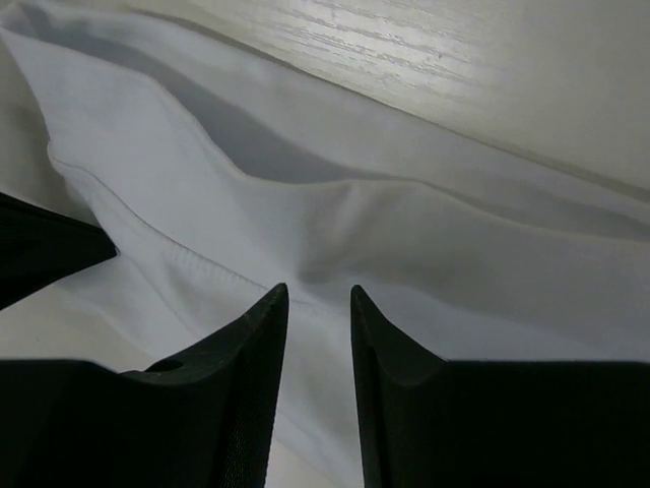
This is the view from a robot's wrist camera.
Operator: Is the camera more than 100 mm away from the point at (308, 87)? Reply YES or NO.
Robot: YES
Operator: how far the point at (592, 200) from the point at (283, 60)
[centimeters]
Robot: 11.8 cm
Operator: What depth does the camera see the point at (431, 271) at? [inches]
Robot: 6.1 in
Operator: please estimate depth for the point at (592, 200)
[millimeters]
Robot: 127 mm
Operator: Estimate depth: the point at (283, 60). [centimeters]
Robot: 14.9 cm
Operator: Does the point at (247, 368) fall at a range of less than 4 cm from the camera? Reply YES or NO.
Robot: NO
